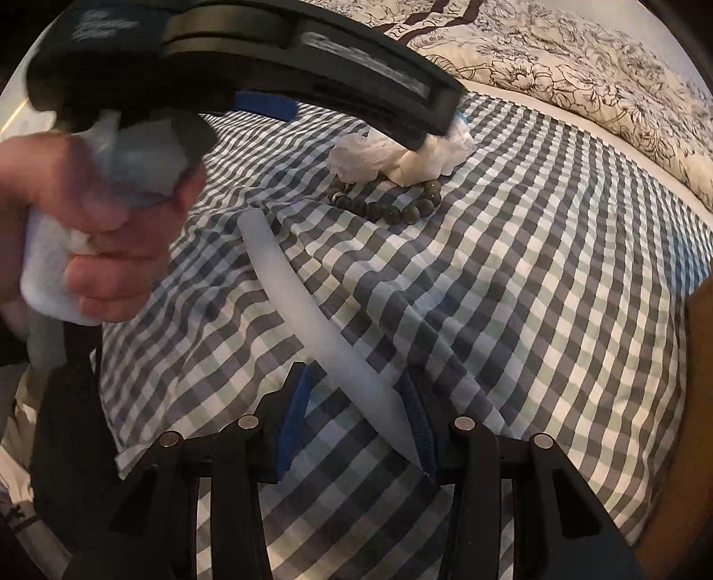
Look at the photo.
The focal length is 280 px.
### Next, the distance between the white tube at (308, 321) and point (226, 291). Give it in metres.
I'd say 0.061 metres.

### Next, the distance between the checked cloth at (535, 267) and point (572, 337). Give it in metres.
I'd say 0.047 metres.

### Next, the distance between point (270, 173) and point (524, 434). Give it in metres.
I'd say 0.272 metres.

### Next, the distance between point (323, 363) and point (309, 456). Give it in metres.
I'd say 0.042 metres.

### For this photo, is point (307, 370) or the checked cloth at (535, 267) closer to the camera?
Closer: point (307, 370)

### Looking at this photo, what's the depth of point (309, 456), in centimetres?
About 9.8 centimetres.

